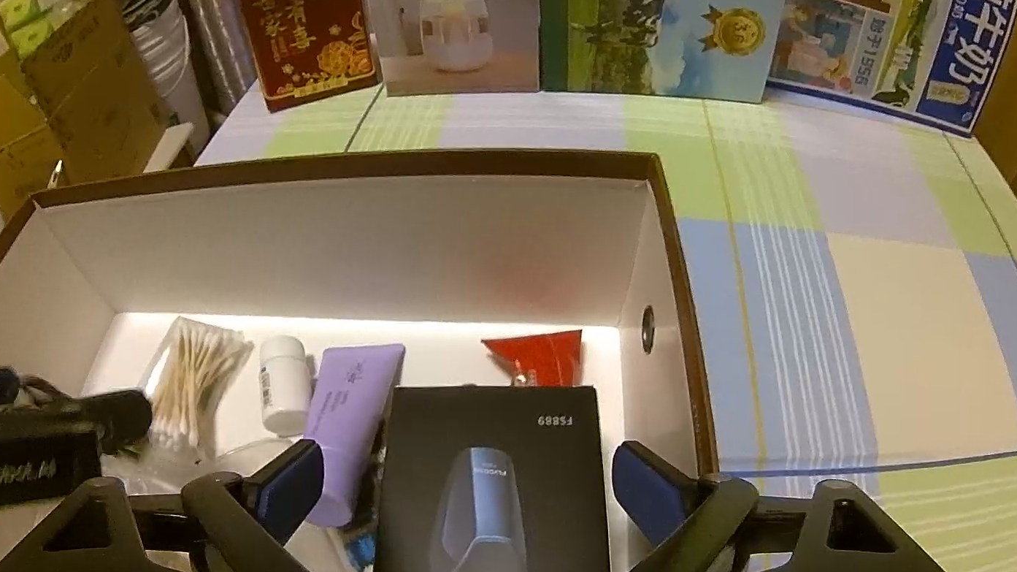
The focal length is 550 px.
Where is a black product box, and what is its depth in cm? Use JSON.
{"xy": [491, 500], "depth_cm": 17.8}
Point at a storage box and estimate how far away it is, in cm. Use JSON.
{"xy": [431, 252], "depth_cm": 25.6}
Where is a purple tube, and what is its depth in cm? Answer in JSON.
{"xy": [358, 378], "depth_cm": 26.5}
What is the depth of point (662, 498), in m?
0.102
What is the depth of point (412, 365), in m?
0.289
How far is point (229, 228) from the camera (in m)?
0.253
